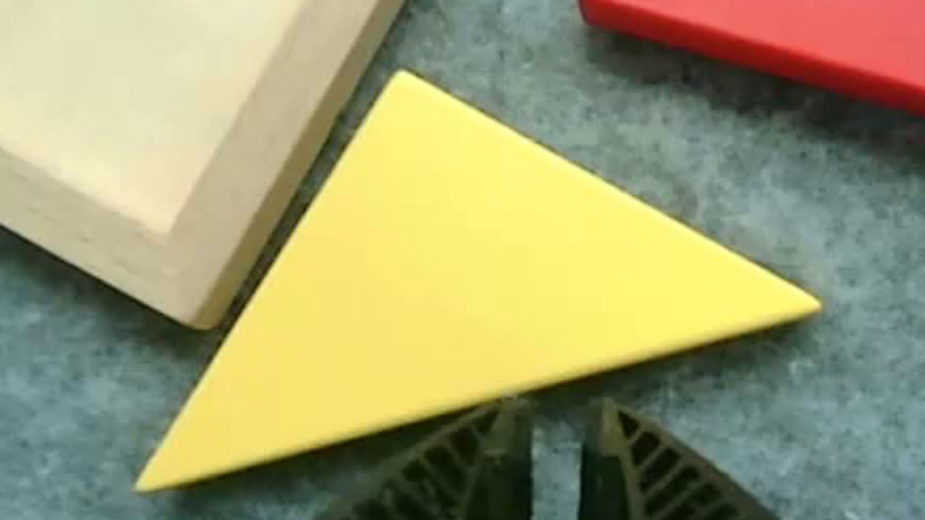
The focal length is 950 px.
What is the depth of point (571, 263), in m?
0.129
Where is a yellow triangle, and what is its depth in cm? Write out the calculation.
Pixel: (457, 271)
Opposite edges: (393, 79), (479, 400)
Size in pixels = √((479 − 393)² + (400 − 79)²) = 332 px
Physical size ≈ 4.7 cm
Distance = focal length × physical size / size in pixels = 950 × 4.7 / 332 = 13.4 cm
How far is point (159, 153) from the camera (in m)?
0.140
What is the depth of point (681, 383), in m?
0.135
